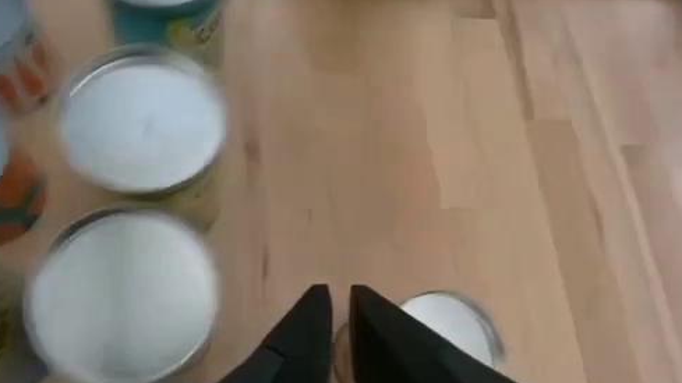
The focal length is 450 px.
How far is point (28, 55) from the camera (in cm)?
24.3
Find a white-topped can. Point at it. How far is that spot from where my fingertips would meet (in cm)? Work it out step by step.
Where the fingertips would meet: pixel (337, 313), depth: about 10.9 cm
White-topped can: pixel (142, 120), depth: about 18.9 cm
Ahead = object depth - fingertip depth = 18.9 - 10.9 = 8.0 cm
Right of the fingertips: about -7.3 cm
Down from the fingertips: about -6.7 cm
Total distance = sqrt(ahead^2 + right^2 + down^2) = sqrt(8.0^2 + (-7.3)^2 + (-6.7)^2) = 12.7 cm
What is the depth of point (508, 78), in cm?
41.8
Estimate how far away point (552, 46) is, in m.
0.440
